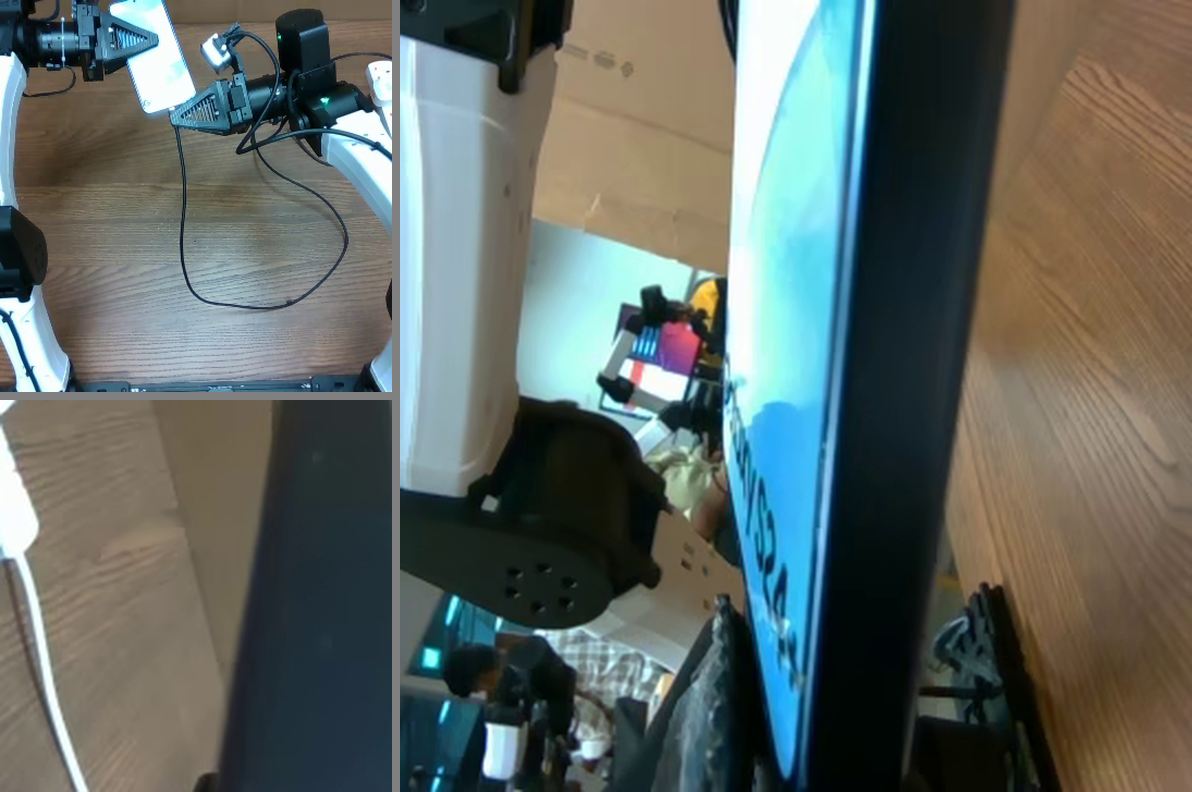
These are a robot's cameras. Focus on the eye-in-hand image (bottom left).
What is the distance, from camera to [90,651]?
29.25 inches

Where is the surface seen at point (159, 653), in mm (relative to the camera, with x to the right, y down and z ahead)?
(-38, 65, 888)

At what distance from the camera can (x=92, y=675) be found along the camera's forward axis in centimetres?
74.0

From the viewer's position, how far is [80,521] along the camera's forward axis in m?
0.763

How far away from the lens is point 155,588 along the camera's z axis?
901mm

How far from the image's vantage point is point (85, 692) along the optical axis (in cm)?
72.1

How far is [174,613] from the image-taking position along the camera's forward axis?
943 millimetres

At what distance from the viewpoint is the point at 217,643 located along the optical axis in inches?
41.60

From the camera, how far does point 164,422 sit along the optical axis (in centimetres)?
98.9

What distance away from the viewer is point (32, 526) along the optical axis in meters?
0.638
